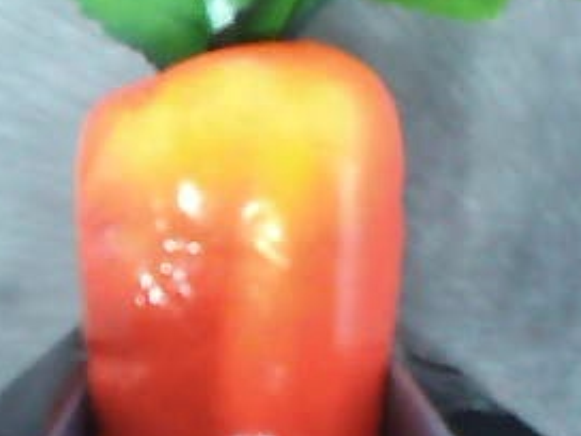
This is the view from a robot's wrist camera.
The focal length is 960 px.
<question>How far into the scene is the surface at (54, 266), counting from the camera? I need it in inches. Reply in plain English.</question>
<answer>Around 6.2 inches.</answer>
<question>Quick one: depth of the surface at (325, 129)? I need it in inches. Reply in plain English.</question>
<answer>I'd say 4.4 inches.</answer>
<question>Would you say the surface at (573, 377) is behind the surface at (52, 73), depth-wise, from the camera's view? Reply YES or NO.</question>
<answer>NO.</answer>
